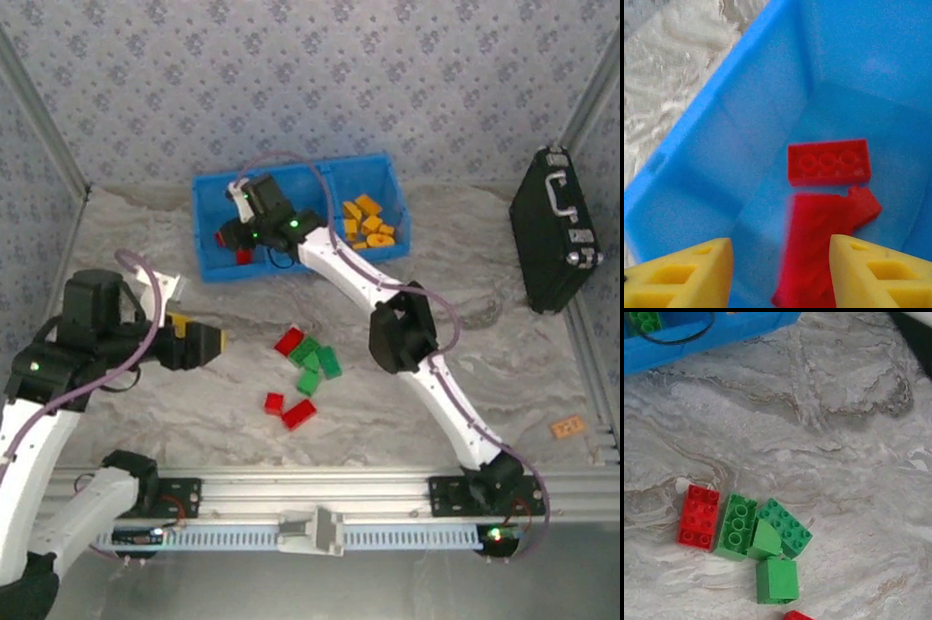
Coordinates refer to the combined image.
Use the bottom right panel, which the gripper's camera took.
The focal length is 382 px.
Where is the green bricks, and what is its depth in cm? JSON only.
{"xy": [766, 537], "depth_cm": 38.1}
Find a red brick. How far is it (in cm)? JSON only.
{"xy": [700, 517], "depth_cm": 37.0}
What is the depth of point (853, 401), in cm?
56.5
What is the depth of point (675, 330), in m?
0.39
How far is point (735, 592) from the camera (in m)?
0.38
